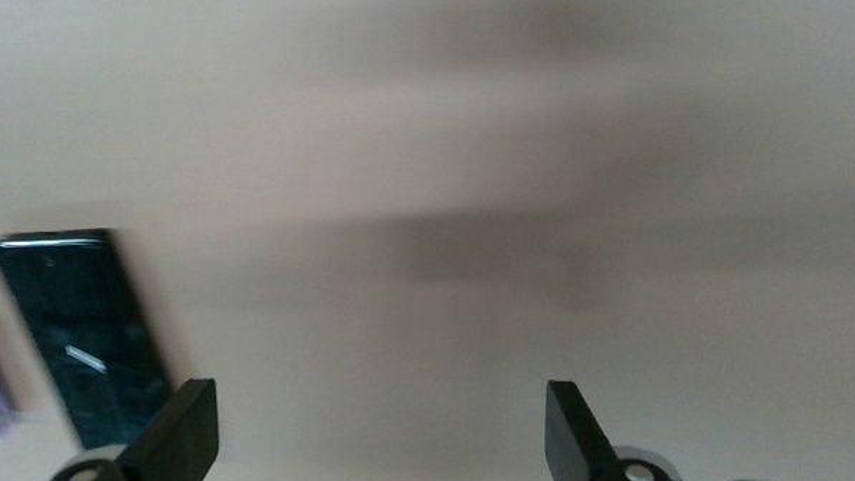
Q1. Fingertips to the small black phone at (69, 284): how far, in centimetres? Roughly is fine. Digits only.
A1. 21

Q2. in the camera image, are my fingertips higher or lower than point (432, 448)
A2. higher

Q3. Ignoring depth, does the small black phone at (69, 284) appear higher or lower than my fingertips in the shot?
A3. higher

